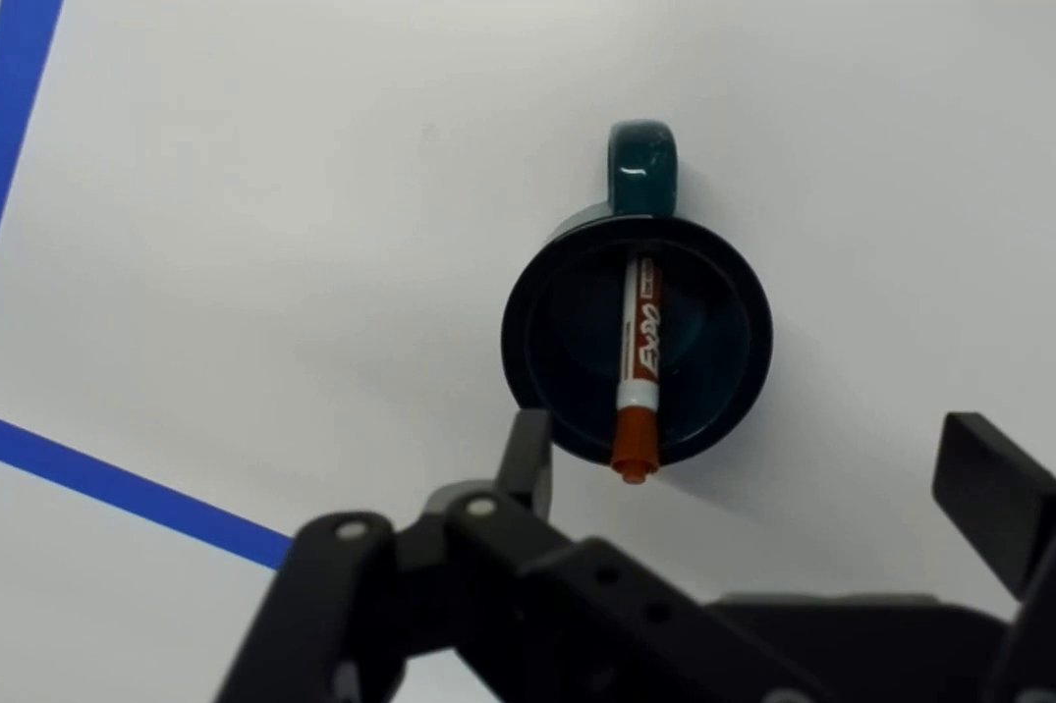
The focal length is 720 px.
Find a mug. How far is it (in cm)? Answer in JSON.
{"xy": [564, 307], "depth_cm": 34.5}
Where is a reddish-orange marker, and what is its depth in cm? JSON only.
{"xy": [634, 459], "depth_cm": 27.2}
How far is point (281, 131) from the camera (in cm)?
33.2
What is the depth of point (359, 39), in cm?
32.1
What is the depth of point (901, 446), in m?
0.392
